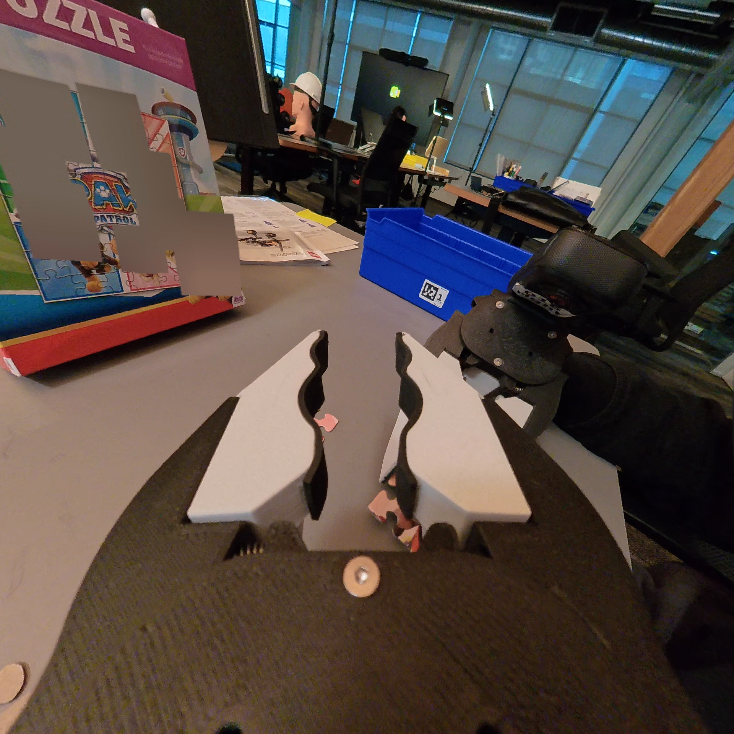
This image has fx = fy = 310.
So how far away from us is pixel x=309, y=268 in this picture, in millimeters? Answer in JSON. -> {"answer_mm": 490}
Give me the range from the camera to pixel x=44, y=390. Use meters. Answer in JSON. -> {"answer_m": 0.208}
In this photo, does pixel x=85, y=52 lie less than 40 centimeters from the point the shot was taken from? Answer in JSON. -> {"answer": true}
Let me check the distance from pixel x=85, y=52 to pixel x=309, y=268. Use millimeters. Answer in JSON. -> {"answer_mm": 312}
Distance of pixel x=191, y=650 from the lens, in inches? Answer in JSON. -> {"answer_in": 1.7}
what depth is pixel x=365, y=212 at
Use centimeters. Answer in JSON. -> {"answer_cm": 233.1}
